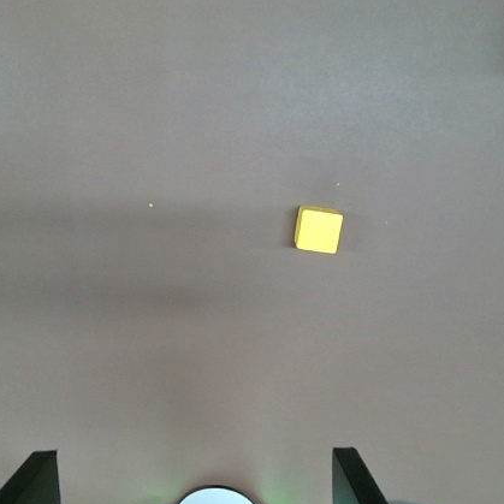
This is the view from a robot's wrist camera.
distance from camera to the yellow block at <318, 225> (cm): 57
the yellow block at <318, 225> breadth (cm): 5
